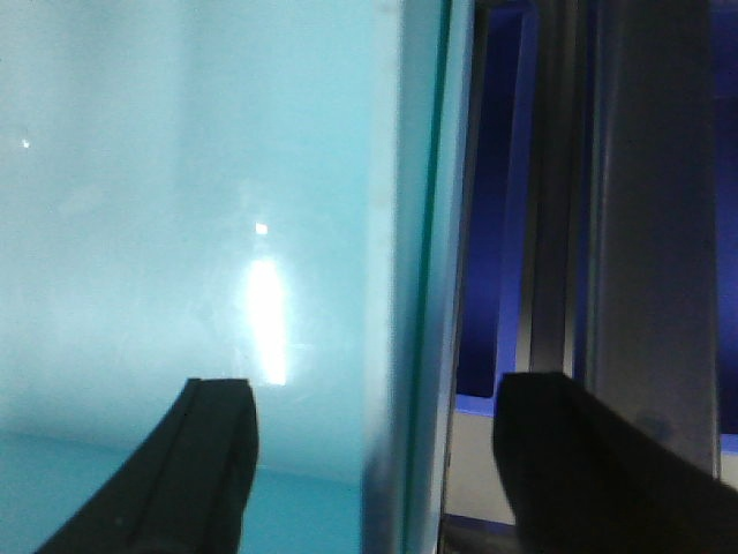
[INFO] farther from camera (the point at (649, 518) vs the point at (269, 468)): The point at (269, 468)
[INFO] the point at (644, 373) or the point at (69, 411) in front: The point at (644, 373)
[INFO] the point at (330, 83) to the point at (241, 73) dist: 1.3 in
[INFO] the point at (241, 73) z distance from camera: 8.0 in
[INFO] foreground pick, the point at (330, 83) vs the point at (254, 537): The point at (254, 537)
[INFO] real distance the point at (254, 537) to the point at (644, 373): 5.3 in
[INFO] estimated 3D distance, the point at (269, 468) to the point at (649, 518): 6.6 in
